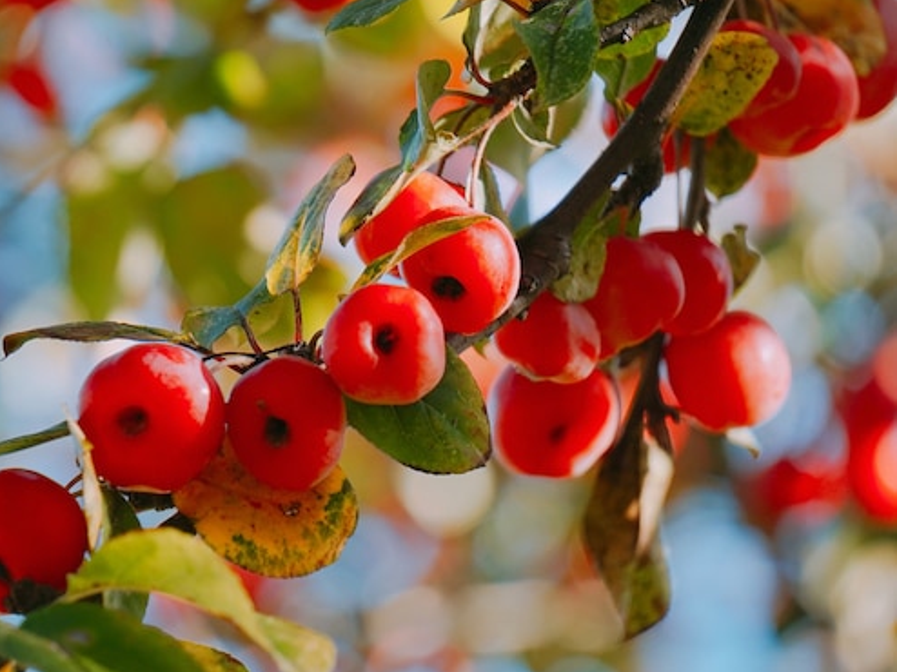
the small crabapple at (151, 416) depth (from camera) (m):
0.402
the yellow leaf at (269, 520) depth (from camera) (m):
0.423
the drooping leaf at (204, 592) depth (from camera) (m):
0.355
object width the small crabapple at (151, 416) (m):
0.025
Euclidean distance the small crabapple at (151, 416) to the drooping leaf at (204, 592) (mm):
55
